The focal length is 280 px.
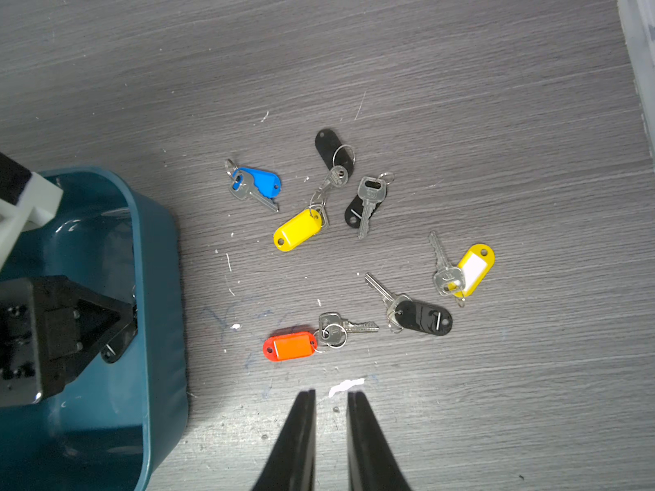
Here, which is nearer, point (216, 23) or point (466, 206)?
point (466, 206)

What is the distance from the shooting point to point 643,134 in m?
0.223

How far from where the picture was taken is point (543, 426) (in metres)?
0.217

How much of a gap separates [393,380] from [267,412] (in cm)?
11.7

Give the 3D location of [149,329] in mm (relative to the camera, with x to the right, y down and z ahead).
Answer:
(-129, 57, 206)

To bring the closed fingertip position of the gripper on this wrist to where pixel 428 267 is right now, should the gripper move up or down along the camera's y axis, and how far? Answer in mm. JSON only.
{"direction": "up", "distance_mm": 32}

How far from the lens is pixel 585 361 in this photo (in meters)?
0.216

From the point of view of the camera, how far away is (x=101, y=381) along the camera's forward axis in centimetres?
27.5

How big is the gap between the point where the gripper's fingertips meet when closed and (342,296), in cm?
15.6

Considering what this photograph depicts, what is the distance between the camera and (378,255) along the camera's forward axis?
24.8 cm

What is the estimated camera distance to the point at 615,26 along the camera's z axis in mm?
234

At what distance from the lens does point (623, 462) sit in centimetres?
20.6

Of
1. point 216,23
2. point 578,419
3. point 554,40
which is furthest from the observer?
point 216,23

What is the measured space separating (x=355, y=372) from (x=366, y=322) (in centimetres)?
4.2

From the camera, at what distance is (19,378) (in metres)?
0.167

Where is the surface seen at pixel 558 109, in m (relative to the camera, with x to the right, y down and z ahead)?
(0.205, -0.113, 0.235)

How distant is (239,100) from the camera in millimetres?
283

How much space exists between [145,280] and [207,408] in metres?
0.132

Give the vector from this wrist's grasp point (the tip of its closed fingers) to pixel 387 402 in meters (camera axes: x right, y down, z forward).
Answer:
(0.047, 0.076, 0.142)

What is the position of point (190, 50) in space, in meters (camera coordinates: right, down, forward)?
(-0.144, -0.191, 0.297)

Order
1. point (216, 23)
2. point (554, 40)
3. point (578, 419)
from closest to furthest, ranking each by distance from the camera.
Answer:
point (578, 419), point (554, 40), point (216, 23)

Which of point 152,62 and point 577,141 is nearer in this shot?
point 577,141

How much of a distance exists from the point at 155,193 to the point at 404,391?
0.299 m

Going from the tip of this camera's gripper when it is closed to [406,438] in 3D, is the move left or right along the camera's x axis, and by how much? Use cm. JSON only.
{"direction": "right", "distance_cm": 6.3}

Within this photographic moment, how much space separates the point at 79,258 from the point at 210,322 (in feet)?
0.476

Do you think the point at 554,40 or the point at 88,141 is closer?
the point at 554,40

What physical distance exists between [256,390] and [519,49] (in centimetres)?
37.9
